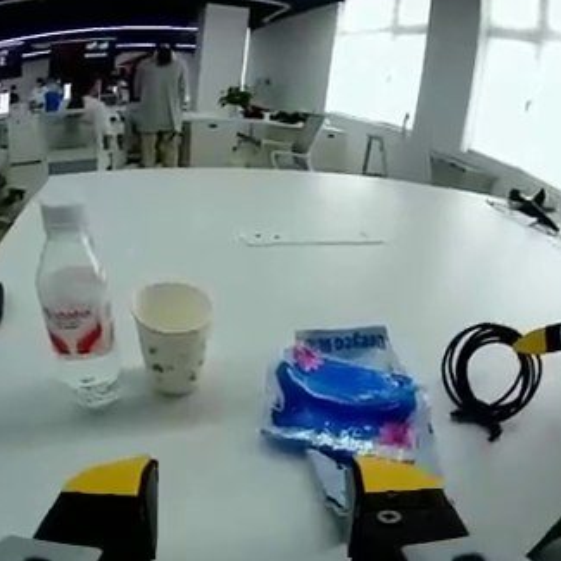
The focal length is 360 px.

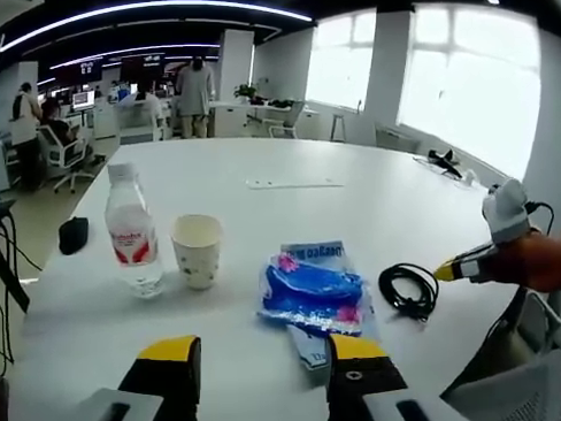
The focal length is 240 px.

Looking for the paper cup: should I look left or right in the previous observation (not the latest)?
left

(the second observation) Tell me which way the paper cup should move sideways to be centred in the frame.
right

